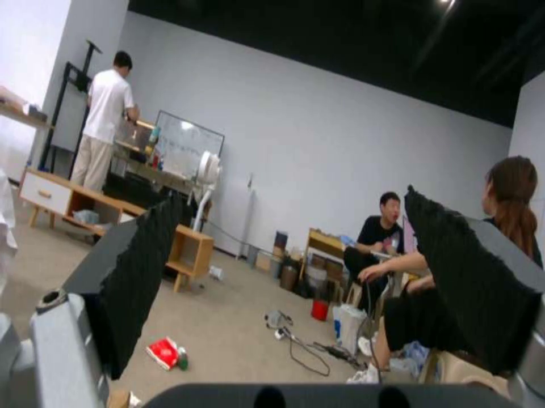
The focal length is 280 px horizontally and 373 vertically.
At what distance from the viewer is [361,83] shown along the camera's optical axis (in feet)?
17.690

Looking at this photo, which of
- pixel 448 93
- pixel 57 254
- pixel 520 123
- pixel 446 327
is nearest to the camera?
pixel 446 327

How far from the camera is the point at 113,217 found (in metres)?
2.572

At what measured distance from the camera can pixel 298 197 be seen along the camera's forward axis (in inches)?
210.36

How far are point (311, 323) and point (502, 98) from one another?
4.986 meters

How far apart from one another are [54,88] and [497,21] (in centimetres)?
733.7

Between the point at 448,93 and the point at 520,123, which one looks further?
the point at 448,93

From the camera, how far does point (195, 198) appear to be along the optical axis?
4.024m

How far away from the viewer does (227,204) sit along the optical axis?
521.1cm

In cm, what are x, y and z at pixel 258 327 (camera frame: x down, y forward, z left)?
(74.1, 222.1, 11.6)

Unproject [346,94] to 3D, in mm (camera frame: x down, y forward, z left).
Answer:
(-1611, 5404, -1449)

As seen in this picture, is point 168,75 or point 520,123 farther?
point 168,75

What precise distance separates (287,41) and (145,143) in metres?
3.300

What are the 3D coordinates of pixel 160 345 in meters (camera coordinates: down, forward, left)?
(0.523, 1.357, 0.551)

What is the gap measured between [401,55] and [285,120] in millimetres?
2406

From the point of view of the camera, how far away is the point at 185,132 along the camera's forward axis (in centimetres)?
558.2

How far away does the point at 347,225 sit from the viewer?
5200 mm

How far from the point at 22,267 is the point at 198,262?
1098mm

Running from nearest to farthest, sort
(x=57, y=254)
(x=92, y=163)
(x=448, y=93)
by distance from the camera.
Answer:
(x=57, y=254), (x=92, y=163), (x=448, y=93)

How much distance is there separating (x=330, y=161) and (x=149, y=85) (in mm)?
3955

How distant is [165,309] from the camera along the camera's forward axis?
187.6 centimetres

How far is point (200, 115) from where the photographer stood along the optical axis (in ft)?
18.625
